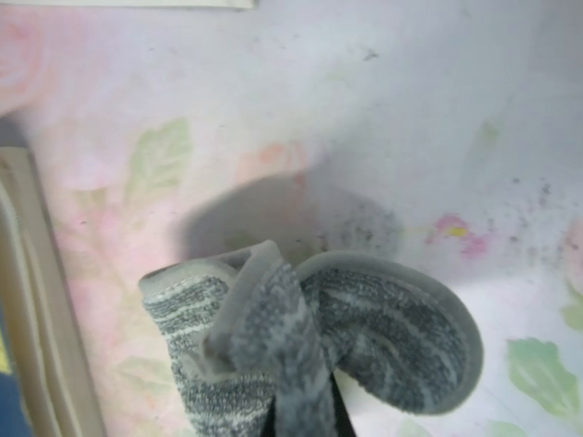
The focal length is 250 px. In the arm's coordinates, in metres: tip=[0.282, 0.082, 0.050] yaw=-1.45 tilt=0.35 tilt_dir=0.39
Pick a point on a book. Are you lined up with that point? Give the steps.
Book: pixel (47, 375)
Spot straight below the gripper: (313, 313)
Error right in the picture ≈ -0.138 m
Error up in the picture ≈ -0.029 m
Picture right, in the arm's axes = (cos(yaw), sin(yaw)) = (cos(-1.45), sin(-1.45)) = (0.121, -0.993)
Picture up, in the arm's axes = (-sin(yaw), cos(yaw)) = (0.993, 0.121)
Move = error right × picture right + error up × picture up = -0.138 × (0.121, -0.993) + (-0.029) × (0.993, 0.121) = (-0.045, 0.134) m
New position = tip + move = (0.282, 0.082) + (-0.045, 0.134) = (0.237, 0.216) m
Length of the move = √((-0.045)² + 0.134²) = 0.141 m
Lined up (within 0.02 m)? 0.141 ≥ 0.02, so no
